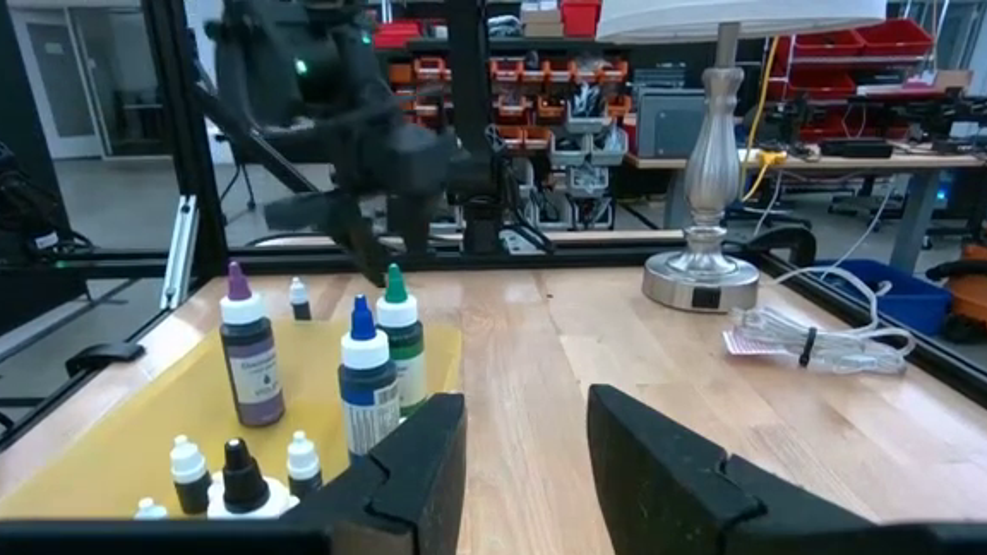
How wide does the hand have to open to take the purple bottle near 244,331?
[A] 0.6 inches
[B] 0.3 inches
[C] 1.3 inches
C

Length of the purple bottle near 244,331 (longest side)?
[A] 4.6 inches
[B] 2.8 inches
A

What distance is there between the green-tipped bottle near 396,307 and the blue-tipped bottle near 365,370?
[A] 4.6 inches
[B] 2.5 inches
B

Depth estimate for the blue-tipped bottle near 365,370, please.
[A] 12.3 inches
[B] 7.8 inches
A

